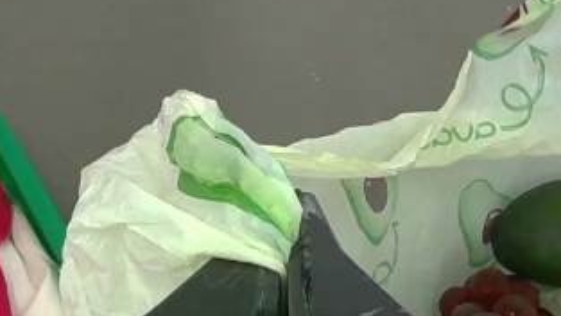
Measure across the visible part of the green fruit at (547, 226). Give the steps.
Physical size: about 5.4 cm
Edges: (546, 184), (550, 284)
Size in the image = sqrt((550 - 546)^2 + (284 - 184)^2) = 100 px
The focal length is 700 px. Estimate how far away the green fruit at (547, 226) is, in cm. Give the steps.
Depth = focal length * physical size / size in the image = 700 * 5.4 / 100 = 37.8 cm
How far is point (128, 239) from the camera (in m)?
0.118
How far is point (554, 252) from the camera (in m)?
0.370
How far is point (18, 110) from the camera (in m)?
0.500
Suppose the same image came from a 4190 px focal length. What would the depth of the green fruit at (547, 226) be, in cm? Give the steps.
Depth = focal length * physical size / size in the image = 4190 * 5.4 / 100 = 226.3 cm
